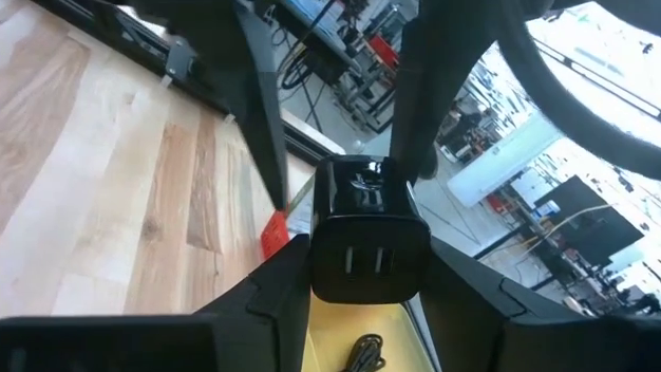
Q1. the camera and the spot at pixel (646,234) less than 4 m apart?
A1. Yes.

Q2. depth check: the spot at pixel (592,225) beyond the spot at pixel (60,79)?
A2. Yes.

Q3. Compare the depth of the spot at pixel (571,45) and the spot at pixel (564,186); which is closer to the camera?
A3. spot at pixel (564,186)

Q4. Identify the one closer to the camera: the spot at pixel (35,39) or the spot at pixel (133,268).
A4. spot at pixel (133,268)

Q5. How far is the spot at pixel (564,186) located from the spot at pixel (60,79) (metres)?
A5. 3.46

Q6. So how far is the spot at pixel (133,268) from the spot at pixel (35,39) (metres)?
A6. 0.29

